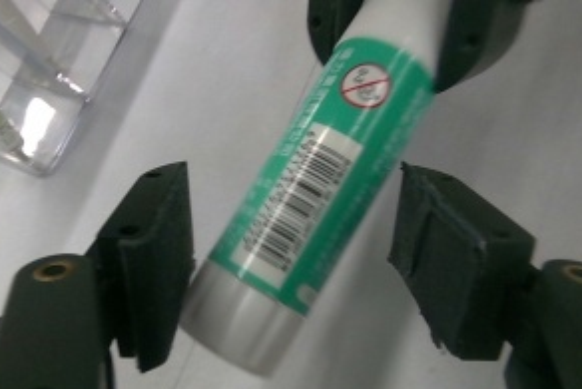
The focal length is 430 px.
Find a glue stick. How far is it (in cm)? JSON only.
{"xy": [264, 274], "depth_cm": 8.6}
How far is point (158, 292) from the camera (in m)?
0.083
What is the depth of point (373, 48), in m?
0.089
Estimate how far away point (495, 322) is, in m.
0.079
